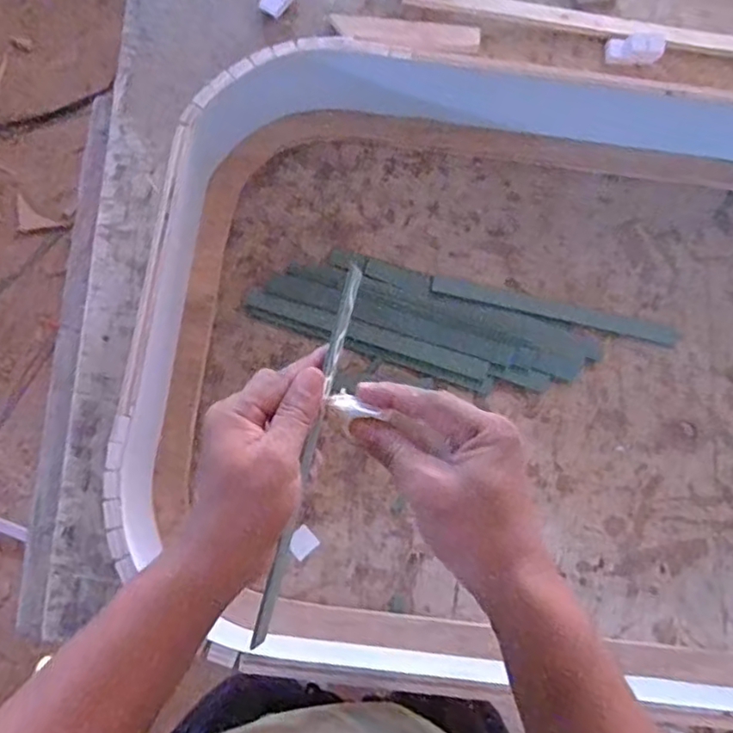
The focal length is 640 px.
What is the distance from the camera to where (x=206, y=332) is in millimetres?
621

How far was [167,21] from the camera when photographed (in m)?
0.691

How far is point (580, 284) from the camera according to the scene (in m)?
0.646

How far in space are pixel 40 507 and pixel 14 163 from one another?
1.197 metres

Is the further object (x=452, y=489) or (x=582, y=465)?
(x=582, y=465)

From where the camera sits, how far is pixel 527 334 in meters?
0.632

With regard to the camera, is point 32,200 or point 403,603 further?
point 32,200

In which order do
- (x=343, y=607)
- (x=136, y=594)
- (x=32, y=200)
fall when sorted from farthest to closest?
1. (x=32, y=200)
2. (x=343, y=607)
3. (x=136, y=594)

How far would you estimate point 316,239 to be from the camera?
64.9 cm

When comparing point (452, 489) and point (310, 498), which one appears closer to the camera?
point (452, 489)

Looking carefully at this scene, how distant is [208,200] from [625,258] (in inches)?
16.82

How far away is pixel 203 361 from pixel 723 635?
0.544 m

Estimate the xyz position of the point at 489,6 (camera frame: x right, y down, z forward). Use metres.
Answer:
(0.134, -0.392, 0.692)

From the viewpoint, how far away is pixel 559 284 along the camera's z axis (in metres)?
0.646

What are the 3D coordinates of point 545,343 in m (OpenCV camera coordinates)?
(0.178, -0.023, 0.630)

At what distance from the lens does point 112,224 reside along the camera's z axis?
641 mm

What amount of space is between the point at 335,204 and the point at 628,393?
0.350 m

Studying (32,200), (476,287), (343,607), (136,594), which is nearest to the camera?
(136,594)

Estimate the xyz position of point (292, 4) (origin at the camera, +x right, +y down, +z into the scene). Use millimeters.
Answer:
(-81, -396, 695)

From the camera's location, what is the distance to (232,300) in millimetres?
632

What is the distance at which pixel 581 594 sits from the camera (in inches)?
22.79

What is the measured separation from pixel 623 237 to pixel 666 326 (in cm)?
10.2

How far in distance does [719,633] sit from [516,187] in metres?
0.469
